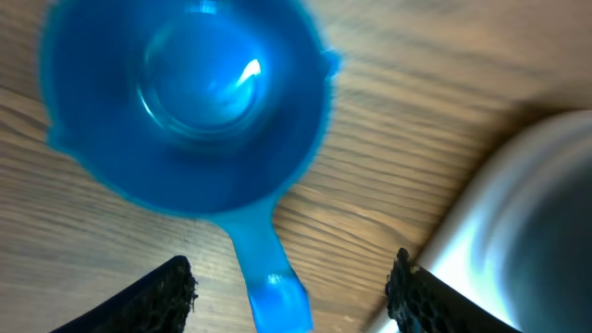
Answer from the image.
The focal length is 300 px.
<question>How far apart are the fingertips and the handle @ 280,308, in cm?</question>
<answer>About 4.6 cm</answer>
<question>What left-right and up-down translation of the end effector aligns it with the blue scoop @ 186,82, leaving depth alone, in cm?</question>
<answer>Left 4.8 cm and up 4.7 cm</answer>
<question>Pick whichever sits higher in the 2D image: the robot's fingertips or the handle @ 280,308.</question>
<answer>The robot's fingertips</answer>
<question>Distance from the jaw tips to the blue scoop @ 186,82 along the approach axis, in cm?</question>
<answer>About 6.5 cm</answer>
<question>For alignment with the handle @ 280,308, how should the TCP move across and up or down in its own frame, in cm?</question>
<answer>Left 0.6 cm and down 4.1 cm</answer>
